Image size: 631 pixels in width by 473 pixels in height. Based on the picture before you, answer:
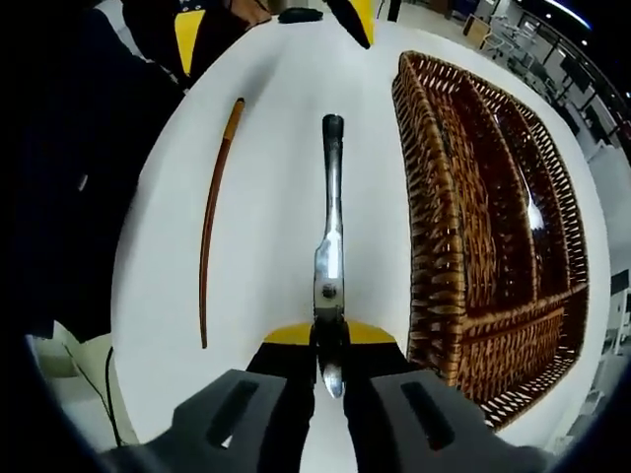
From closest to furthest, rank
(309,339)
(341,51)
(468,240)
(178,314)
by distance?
(309,339), (178,314), (468,240), (341,51)

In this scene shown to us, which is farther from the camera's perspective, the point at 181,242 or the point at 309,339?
the point at 181,242

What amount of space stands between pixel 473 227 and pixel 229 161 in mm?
216

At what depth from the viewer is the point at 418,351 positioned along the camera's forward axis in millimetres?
107

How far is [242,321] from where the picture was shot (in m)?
0.12

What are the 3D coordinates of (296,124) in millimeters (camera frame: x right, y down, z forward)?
(-28, -96, 172)

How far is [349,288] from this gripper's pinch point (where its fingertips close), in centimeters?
1.8

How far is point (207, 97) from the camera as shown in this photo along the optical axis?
18.8 cm

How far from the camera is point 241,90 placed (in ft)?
0.62

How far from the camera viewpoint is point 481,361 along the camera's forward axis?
0.11m

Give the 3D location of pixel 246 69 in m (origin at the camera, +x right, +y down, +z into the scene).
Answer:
(-0.109, -0.219, 0.206)

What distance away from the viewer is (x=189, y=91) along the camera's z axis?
0.20m

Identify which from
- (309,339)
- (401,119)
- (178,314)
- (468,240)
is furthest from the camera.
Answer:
(401,119)

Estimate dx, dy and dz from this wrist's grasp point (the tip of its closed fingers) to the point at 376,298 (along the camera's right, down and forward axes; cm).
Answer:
(2.2, -0.9, 0.6)

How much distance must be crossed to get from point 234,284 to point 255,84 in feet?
0.73

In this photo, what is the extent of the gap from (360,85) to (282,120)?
105mm

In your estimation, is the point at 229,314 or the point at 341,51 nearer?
the point at 229,314

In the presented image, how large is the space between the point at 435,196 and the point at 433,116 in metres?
0.06

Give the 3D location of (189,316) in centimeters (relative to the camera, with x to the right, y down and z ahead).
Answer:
(-10.3, 6.5, 12.1)

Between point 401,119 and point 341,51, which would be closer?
point 401,119

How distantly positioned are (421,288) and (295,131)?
16.1 cm

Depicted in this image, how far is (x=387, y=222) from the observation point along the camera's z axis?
0.15 meters

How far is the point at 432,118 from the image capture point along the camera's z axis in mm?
115

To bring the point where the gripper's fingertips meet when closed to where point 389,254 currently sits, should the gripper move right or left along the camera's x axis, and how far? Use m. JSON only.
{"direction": "right", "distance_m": 0.033}

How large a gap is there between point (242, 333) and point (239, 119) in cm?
19.0

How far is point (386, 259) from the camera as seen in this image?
0.14 m

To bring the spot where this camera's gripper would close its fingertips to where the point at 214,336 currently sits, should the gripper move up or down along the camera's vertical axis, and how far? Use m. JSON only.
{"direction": "down", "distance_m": 0.021}
